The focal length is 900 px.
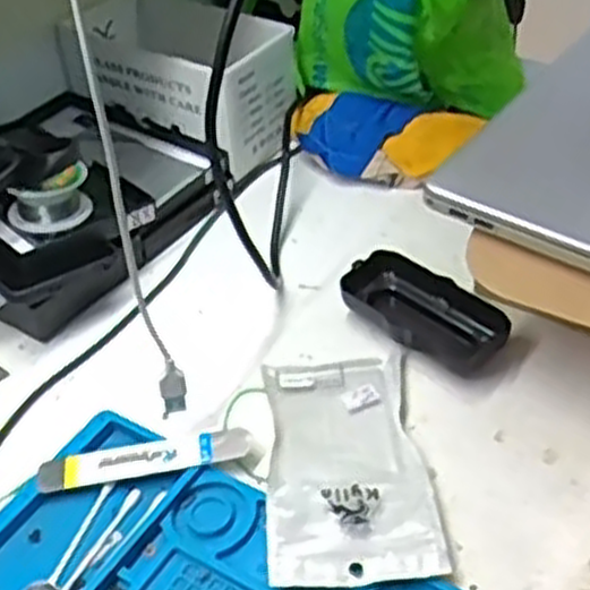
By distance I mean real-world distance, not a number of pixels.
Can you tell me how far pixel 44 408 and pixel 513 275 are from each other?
0.293 metres

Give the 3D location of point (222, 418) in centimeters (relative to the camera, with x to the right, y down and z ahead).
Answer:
(-4.2, 7.2, 53.2)

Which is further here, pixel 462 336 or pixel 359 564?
pixel 462 336

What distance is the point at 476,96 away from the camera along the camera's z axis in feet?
2.461

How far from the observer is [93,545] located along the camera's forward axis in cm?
48.5

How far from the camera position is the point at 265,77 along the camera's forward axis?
71.0cm

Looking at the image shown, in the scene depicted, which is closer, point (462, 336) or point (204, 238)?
point (462, 336)

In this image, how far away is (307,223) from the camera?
679 mm

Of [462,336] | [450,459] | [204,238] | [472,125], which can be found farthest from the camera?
[472,125]

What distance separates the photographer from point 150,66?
0.699 meters

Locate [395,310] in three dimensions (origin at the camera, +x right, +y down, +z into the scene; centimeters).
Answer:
(6.7, 1.1, 59.9)

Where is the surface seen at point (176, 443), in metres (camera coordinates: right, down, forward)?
(-0.067, 0.084, 0.518)

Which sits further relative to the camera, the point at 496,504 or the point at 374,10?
the point at 374,10

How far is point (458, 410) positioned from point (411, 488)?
67mm

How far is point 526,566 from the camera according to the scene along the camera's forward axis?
1.476 ft

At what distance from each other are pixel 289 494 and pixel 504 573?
0.117 meters

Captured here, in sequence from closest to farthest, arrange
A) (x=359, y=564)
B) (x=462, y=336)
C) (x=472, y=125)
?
(x=359, y=564), (x=462, y=336), (x=472, y=125)

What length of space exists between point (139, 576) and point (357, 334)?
0.203 metres

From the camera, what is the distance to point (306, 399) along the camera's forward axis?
541mm

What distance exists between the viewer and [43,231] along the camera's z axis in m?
0.605

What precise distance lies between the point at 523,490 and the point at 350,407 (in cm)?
11.1

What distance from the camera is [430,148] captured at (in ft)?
2.360

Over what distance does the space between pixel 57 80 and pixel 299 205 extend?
0.245 metres
